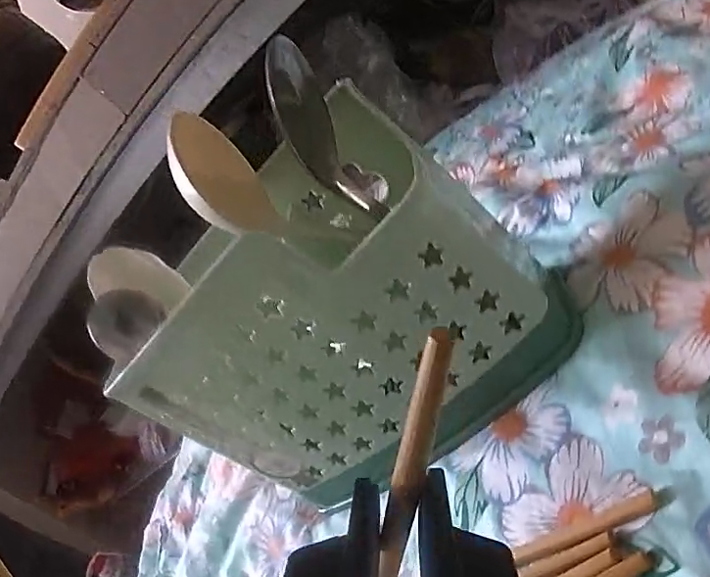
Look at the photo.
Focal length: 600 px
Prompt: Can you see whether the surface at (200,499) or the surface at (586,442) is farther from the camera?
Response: surface at (200,499)

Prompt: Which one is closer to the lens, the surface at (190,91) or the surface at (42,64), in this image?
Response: surface at (190,91)

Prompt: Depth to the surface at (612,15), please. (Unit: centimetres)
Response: 51.7

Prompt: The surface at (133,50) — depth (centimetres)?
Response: 43.4

